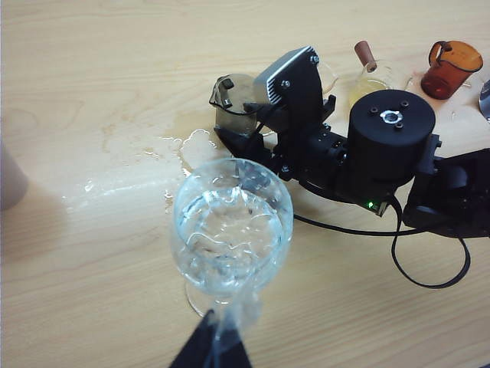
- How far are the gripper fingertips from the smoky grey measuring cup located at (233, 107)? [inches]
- 12.4 in
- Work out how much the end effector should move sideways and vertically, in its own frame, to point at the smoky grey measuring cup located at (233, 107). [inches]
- left by 0.5 in, down by 1.3 in
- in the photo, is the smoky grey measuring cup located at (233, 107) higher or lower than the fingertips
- higher
